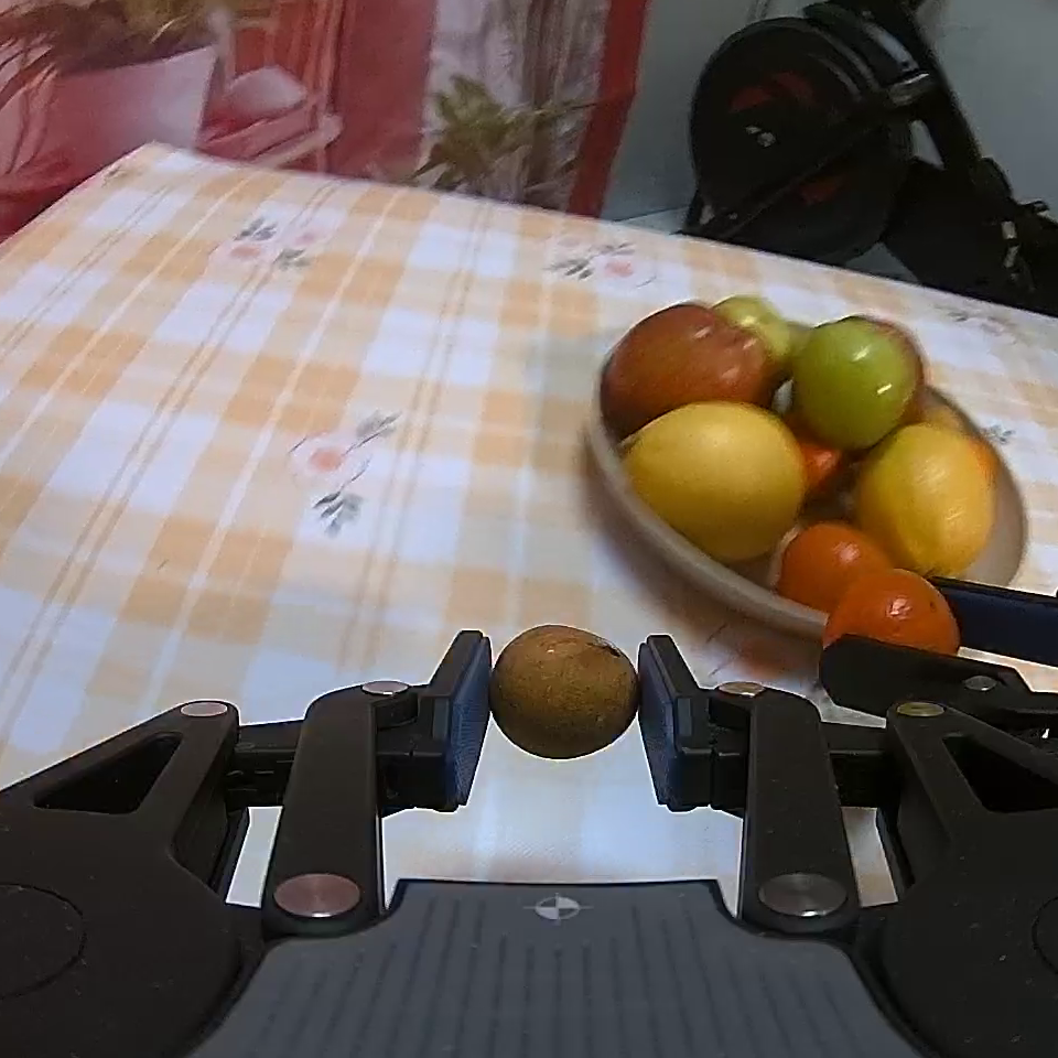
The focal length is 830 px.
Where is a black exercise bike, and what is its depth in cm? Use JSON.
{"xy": [806, 106], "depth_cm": 130.7}
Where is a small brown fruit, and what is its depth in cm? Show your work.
Location: (561, 683)
Edge pixels: (563, 626), (563, 758)
Size in pixels = 758 − 626 = 132 px
Real size ≈ 2.4 cm
Distance from the camera = focal length × real size / size in pixels = 830 × 2.4 / 132 = 15.1 cm
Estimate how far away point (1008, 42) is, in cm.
122.5
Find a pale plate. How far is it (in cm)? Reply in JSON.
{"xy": [744, 589], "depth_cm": 26.1}
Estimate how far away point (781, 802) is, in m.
0.08
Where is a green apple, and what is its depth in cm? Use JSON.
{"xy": [854, 375], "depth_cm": 28.8}
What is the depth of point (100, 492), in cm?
27.8
